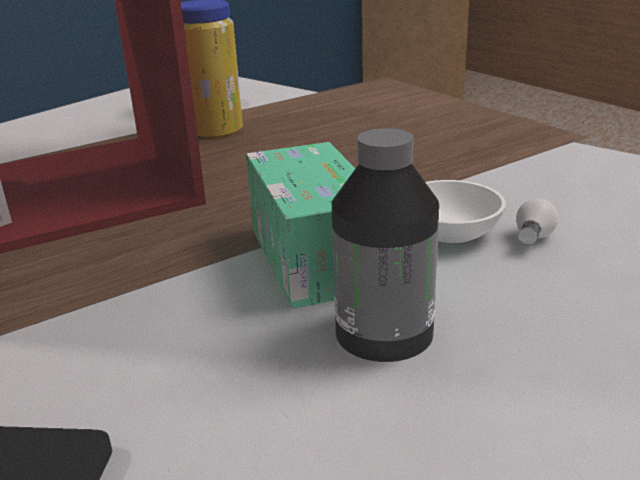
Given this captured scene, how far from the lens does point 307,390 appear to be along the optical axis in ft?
1.257

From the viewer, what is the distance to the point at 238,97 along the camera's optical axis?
762 mm

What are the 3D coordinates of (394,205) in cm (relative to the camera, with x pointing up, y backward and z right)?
(1.8, -36.3, 3.9)

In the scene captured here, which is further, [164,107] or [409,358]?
[164,107]

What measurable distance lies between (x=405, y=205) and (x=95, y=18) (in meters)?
3.122

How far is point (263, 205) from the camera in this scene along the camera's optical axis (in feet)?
1.612

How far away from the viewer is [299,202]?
17.49 inches

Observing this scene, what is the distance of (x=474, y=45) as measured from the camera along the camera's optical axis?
13.991 feet

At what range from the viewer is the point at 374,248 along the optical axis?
369 mm

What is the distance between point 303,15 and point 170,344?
3.561 metres

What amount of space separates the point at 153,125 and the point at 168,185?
3.16 inches

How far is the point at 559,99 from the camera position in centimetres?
373.2

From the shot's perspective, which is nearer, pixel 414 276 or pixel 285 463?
pixel 285 463

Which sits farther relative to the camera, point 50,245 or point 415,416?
point 50,245

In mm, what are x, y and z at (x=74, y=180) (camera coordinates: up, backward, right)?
(56, -650, -231)

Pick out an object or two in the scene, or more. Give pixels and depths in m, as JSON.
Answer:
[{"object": "bulb", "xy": [536, 220], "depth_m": 0.509}, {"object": "jar", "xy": [212, 68], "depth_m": 0.724}]

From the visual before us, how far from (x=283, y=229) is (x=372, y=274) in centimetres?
8.2

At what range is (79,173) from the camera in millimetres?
665
